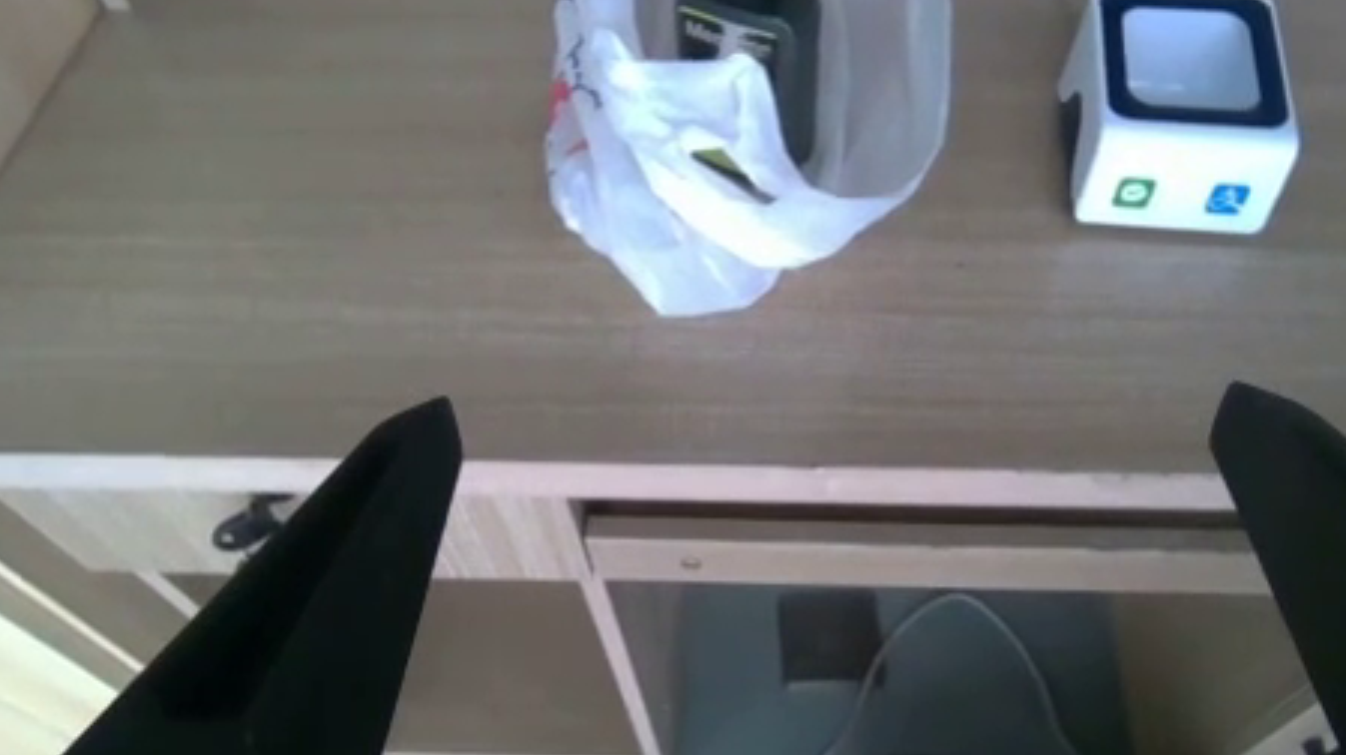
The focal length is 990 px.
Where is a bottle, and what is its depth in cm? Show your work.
Location: (744, 4)
Opposite edges: (678, 37), (816, 37)
Size in the image = 816 - 678 = 138 px
True size ≈ 6.3 cm
Distance from the camera = focal length · true size / size in the image = 990 · 6.3 / 138 = 45.2 cm
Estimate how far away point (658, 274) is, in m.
0.447
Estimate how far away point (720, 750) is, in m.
1.050
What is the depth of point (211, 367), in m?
0.450
